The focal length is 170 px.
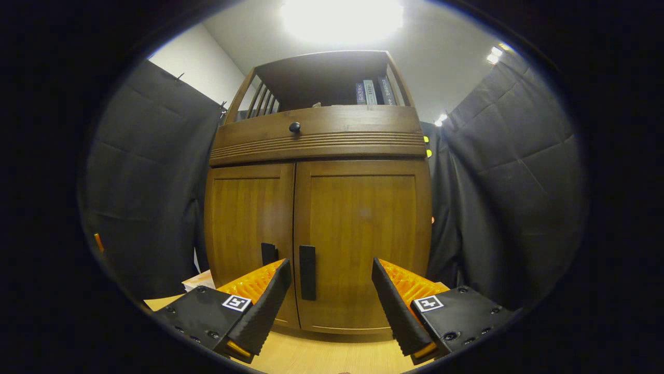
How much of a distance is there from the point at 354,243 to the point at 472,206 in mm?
895

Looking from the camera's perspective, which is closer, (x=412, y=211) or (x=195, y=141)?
(x=412, y=211)

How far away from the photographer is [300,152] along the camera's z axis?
13.08 inches

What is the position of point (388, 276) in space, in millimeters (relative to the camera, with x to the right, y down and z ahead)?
(41, 73, 106)

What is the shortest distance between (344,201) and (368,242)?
98 mm

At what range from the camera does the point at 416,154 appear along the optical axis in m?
0.30

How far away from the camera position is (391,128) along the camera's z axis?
32.2cm

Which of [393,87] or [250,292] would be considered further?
[393,87]

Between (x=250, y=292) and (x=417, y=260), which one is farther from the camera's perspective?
(x=417, y=260)

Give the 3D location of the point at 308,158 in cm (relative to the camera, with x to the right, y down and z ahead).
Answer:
(-5.2, -7.7, 33.6)

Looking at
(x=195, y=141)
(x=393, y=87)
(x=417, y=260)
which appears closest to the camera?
(x=417, y=260)

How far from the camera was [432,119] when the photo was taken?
125.2 centimetres

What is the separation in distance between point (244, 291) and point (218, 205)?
34.9 centimetres

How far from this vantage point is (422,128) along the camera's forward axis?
3.933ft

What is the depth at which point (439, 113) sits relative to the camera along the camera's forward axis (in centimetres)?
119.1

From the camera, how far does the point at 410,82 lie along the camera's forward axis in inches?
44.35

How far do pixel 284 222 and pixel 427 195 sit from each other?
286 mm

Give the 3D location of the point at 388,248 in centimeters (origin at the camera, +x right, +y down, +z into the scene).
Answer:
(10.1, 12.1, 28.0)

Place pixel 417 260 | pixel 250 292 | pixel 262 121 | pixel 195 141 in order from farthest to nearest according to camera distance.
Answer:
pixel 195 141
pixel 262 121
pixel 417 260
pixel 250 292

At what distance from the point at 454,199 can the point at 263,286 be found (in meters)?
1.20

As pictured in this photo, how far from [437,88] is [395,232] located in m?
1.64

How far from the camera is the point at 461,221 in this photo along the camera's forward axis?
799 mm

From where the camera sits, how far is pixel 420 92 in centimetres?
116.9
